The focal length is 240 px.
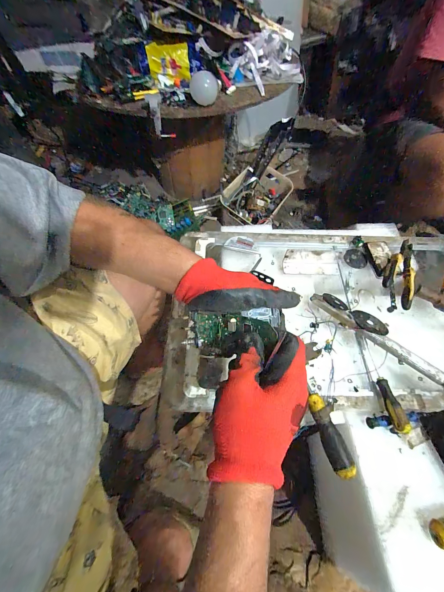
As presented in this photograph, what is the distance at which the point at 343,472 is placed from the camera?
38.5 cm

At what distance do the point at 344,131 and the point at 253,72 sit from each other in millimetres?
1020

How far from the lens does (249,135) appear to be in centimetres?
127.1

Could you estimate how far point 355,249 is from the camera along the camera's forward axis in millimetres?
584

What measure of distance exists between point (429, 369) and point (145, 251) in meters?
0.523

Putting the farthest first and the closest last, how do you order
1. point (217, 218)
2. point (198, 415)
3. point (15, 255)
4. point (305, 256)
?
1. point (217, 218)
2. point (198, 415)
3. point (305, 256)
4. point (15, 255)

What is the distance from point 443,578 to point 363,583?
120mm

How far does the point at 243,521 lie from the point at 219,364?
0.956 ft

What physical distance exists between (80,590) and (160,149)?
3.357 ft

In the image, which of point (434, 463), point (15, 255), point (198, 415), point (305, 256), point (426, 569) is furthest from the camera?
point (198, 415)

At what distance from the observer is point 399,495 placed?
39.1 centimetres

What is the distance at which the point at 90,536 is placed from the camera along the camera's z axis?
0.335 metres

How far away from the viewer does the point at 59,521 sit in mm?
275

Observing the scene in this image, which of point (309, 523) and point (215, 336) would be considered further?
point (309, 523)

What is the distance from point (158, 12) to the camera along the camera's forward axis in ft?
1.649

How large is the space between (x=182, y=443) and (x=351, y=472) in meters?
0.422

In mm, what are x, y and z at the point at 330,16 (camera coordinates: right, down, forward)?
(525, -1352, 1035)

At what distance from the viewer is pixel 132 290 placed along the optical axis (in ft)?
1.327

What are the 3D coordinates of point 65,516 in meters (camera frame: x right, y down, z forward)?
(-0.161, 0.225, 0.283)

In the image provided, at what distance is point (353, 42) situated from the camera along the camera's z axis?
1.129 meters

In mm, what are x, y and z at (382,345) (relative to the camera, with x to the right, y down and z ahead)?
(307, 89, 462)

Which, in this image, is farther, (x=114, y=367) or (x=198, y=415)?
(x=198, y=415)

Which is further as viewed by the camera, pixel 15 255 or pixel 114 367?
pixel 114 367
